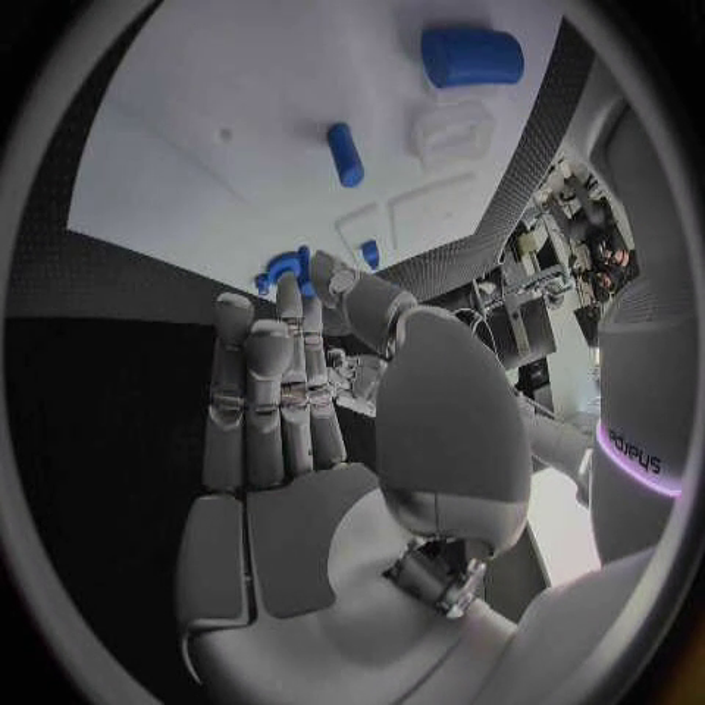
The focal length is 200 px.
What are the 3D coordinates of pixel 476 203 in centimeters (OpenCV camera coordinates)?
(18.5, -17.1, 21.9)

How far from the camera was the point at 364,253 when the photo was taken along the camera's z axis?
247 mm

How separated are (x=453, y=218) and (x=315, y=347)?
0.267 metres

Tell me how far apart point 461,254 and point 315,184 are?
384 mm

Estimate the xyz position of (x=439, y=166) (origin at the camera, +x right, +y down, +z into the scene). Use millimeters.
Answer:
(93, -151, 154)

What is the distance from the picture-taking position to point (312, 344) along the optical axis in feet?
0.390

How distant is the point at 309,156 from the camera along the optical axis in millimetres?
122

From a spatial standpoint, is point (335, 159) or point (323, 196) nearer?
point (335, 159)

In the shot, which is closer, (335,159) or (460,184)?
(335,159)

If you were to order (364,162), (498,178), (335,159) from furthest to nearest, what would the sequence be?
(498,178), (364,162), (335,159)

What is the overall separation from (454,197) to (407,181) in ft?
0.254

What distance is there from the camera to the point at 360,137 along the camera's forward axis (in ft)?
0.385

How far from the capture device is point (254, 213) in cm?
15.2

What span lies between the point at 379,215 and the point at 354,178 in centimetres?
12.4

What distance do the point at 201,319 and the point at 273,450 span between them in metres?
0.308

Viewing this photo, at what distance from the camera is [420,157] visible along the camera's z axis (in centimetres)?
14.3

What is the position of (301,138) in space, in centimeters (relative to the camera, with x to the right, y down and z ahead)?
(-3.3, -12.1, 10.6)

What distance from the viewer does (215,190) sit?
11.2 cm

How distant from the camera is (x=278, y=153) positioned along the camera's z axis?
0.110m

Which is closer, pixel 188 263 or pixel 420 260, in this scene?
pixel 188 263

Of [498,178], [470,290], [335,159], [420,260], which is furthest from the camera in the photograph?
[470,290]

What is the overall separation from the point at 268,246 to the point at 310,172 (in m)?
0.090

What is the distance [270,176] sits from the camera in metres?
0.126
